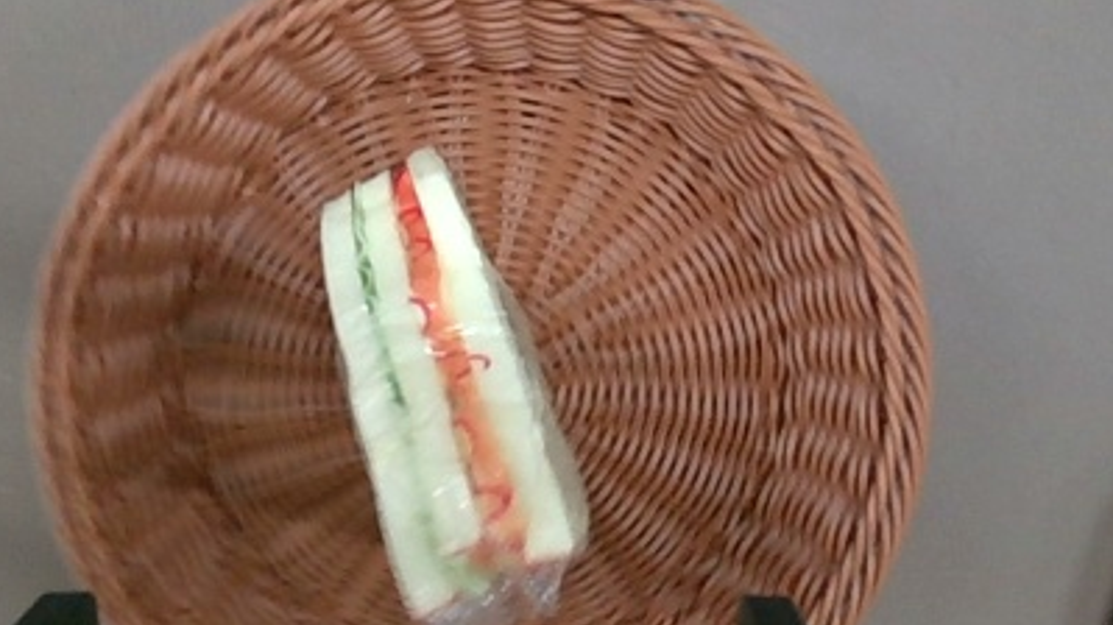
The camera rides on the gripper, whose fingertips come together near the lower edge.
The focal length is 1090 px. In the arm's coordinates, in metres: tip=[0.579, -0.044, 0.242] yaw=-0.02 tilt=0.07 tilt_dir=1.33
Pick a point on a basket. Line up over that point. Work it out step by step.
Basket: pixel (687, 221)
Spot straight below the gripper: (451, 416)
Offset right in the image ≈ 0.082 m
Offset up in the image ≈ 0.047 m
Image right, in the arm's axes = (cos(yaw), sin(yaw)) = (cos(-0.02), sin(-0.02)) = (1.000, -0.020)
Image up, in the arm's axes = (-sin(yaw), cos(yaw)) = (0.020, 1.000)
Move = offset right × image right + offset up × image up = 0.082 × (1.000, -0.020) + 0.047 × (0.020, 1.000) = (0.083, 0.045) m
Target = tip + move = (0.579, -0.044) + (0.083, 0.045) = (0.662, 0.001) m
Distance to move = √(0.083² + 0.045²) = 0.094 m
Lined up already (within 0.02 m)? 0.094 ≥ 0.02, so no
